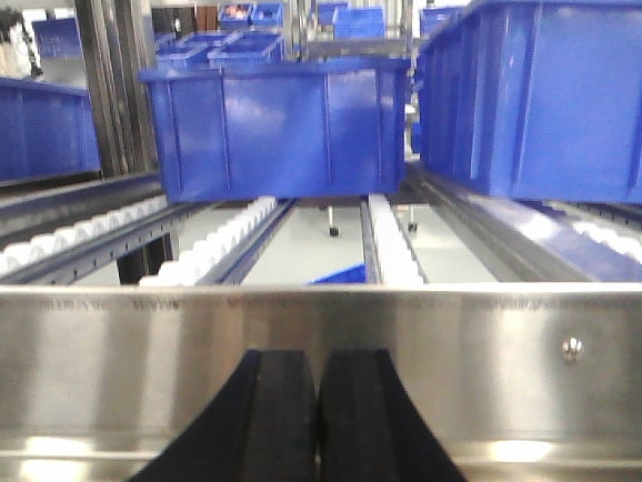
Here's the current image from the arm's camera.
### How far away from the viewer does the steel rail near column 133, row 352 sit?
about 9.4 in

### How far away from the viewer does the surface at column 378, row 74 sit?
about 26.0 in

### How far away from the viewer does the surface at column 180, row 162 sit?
about 28.0 in

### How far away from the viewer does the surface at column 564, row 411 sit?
about 9.2 in

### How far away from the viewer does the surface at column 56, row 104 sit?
about 35.5 in

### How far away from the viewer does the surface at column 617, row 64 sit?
about 17.4 in

